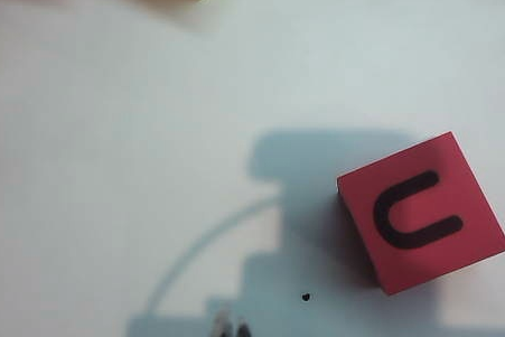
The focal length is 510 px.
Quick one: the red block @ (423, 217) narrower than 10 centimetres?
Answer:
Yes
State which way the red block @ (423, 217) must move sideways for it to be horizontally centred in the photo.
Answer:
left
